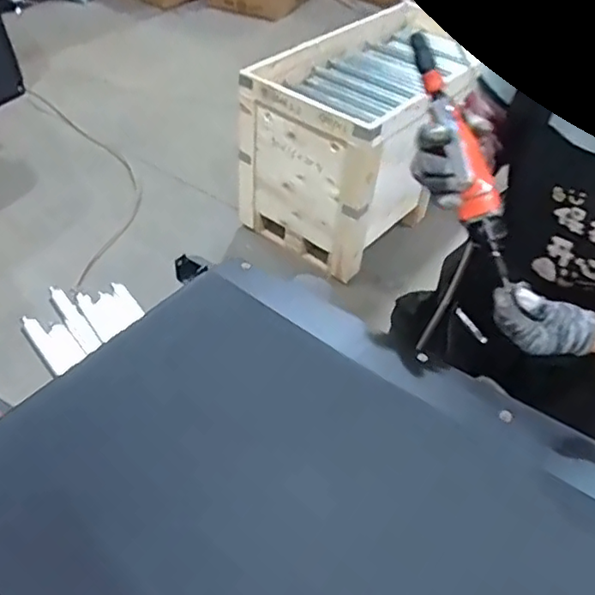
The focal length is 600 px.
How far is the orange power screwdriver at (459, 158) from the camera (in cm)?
67.7
